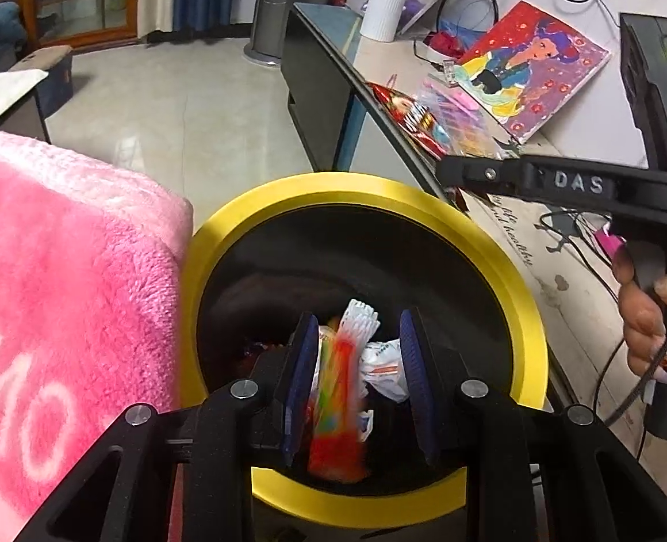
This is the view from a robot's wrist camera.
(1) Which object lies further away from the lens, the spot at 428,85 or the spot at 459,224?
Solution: spot at 428,85
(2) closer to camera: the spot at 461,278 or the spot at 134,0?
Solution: spot at 461,278
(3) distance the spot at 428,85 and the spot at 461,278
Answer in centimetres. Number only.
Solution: 48.1
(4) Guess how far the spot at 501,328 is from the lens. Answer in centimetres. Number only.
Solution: 26.7
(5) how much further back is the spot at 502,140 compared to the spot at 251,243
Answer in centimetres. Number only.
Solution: 31.9
